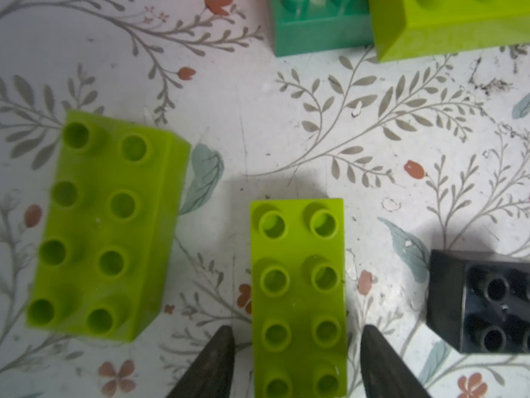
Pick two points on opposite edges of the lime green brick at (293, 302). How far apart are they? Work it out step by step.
Physical size ≈ 2.9 cm
Edges: (252, 303), (344, 301)
Apparent size = sqrt((344 - 252)^2 + (303 - 301)^2) = 92 px
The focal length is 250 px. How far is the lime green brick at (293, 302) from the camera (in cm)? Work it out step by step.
Depth = focal length * physical size / apparent size = 250 * 2.9 / 92 = 7.9 cm
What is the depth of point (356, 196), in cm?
9.7
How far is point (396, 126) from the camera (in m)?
0.099
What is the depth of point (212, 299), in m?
0.091
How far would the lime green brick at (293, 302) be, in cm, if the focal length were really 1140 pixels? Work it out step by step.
Depth = focal length * physical size / apparent size = 1140 * 2.9 / 92 = 35.9 cm
